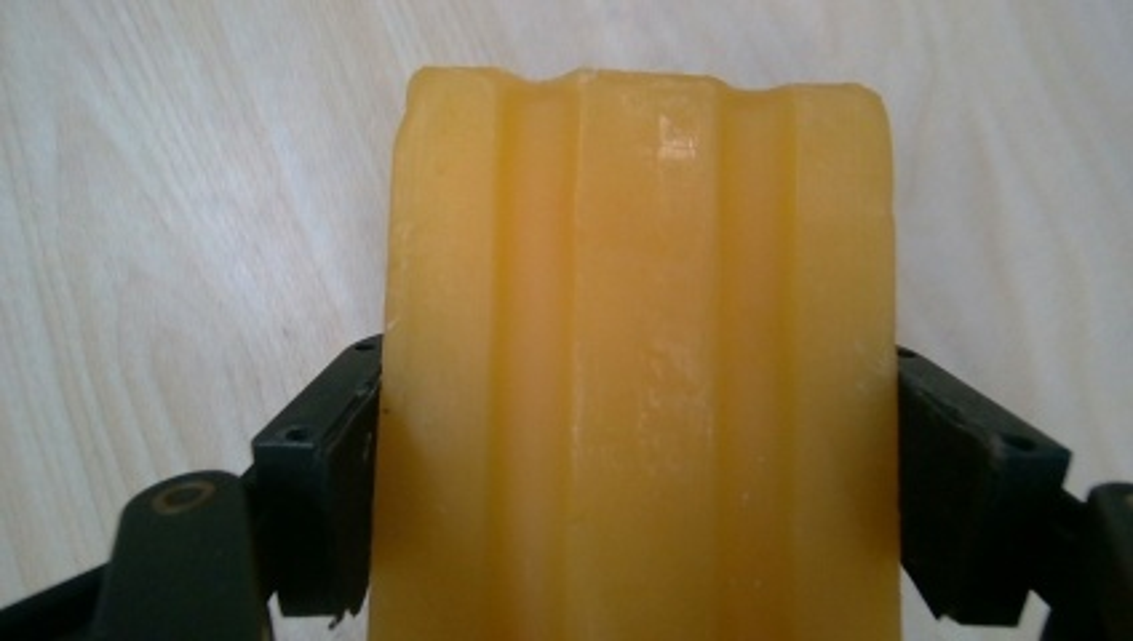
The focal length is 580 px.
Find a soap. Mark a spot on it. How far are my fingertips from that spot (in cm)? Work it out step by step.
Where the fingertips would meet: pixel (611, 354), depth: about 11.2 cm
Soap: pixel (634, 490), depth: about 7.2 cm
Ahead = object depth - fingertip depth = 7.2 - 11.2 = -4.0 cm
Right of the fingertips: about 0.0 cm
Down from the fingertips: about 1.4 cm
Total distance = sqrt(ahead^2 + right^2 + down^2) = sqrt((-4.0)^2 + 0.0^2 + 1.4^2) = 4.2 cm
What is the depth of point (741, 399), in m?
0.074
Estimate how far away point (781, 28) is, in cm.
13.7
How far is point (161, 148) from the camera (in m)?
0.126
